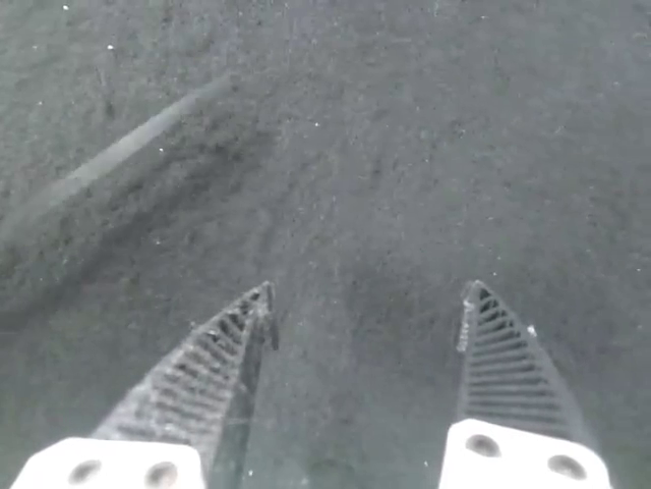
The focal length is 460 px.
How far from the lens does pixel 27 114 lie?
0.18 meters

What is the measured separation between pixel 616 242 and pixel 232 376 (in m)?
0.15

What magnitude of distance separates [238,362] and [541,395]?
6.1 cm

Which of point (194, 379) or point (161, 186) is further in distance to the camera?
point (161, 186)

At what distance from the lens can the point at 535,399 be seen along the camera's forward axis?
0.09 m

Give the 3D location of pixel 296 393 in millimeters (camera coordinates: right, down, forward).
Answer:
(-8, 56, 166)

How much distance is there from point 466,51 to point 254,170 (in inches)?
3.72

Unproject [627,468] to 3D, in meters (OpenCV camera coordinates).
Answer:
(0.110, 0.082, 0.163)

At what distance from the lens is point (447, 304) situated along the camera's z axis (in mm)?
170

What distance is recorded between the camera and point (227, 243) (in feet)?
0.56

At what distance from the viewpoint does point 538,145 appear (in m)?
0.18

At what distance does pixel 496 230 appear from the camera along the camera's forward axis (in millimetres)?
173

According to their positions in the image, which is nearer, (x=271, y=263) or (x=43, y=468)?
(x=43, y=468)

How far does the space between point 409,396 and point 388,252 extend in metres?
0.05

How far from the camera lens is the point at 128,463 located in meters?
0.07

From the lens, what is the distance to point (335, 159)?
176 millimetres

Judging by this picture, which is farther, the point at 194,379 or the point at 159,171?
the point at 159,171

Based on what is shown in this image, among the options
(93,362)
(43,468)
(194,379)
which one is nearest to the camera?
(43,468)

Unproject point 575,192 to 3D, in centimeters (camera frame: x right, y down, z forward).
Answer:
(9.6, -1.7, 17.5)

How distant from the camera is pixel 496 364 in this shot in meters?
0.10

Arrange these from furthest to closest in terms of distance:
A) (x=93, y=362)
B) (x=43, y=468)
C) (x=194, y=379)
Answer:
1. (x=93, y=362)
2. (x=194, y=379)
3. (x=43, y=468)

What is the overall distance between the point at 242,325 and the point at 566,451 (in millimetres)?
71

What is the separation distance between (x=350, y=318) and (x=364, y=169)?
5.6 centimetres
